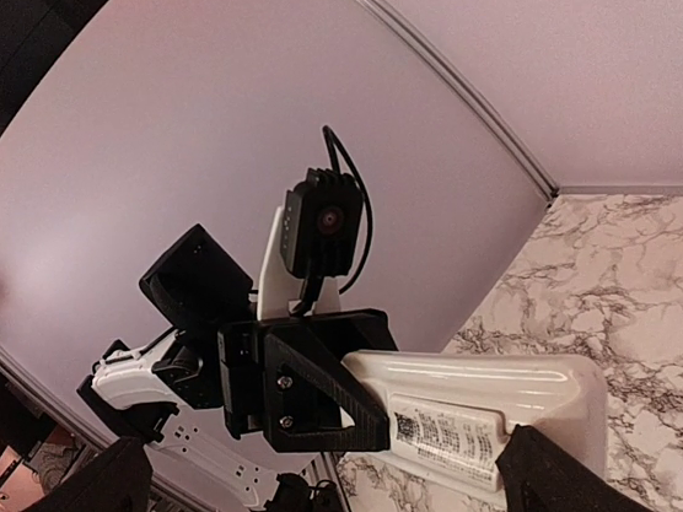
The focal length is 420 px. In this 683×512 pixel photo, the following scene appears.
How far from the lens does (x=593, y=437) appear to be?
0.09 meters

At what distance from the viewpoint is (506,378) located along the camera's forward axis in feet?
0.35

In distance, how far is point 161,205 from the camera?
0.71 meters

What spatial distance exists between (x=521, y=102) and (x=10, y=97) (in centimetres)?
367.4

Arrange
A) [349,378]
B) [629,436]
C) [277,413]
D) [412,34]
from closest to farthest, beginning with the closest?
[349,378], [277,413], [629,436], [412,34]

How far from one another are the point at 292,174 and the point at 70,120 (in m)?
0.45

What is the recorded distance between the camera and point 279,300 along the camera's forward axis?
0.23m

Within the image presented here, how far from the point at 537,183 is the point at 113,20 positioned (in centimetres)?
94.1

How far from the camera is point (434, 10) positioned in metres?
0.66

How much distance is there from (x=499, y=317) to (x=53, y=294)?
2.702 ft

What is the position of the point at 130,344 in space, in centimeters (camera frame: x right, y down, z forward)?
(-39.4, 16.8, 71.6)

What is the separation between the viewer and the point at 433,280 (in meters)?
0.82

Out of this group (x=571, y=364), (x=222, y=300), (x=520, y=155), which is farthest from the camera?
(x=520, y=155)

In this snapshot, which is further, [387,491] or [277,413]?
[387,491]

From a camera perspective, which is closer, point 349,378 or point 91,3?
point 349,378

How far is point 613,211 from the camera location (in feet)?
2.01

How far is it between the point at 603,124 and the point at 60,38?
376.9cm

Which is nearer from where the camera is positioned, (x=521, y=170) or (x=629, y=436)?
(x=629, y=436)

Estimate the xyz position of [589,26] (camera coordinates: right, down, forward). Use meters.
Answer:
(0.337, -0.304, 0.445)

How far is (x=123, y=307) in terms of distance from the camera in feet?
2.33

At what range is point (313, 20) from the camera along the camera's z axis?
73.6cm

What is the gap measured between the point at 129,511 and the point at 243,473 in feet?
1.77

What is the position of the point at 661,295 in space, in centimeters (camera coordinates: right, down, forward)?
(40.8, 5.1, 43.3)
